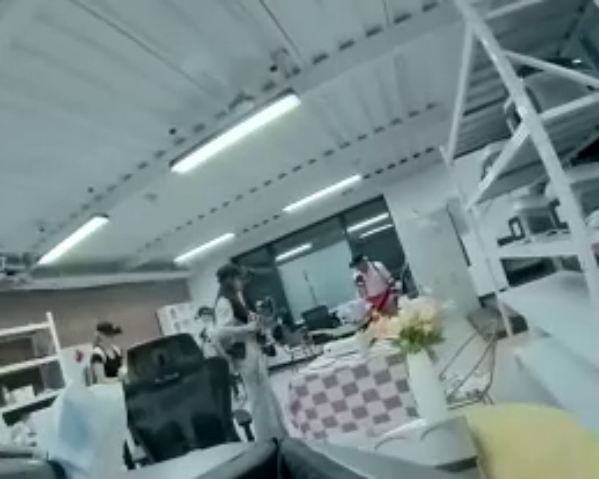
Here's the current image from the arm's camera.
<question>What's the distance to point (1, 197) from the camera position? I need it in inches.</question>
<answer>105.4</answer>
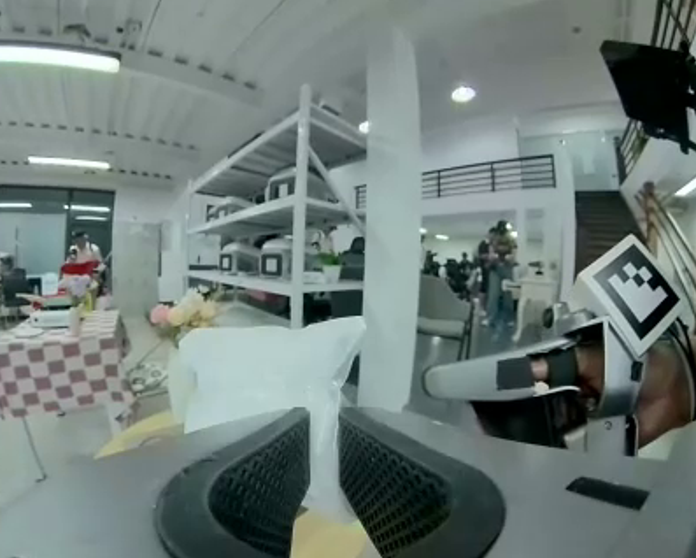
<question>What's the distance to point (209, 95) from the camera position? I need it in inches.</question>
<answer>78.5</answer>
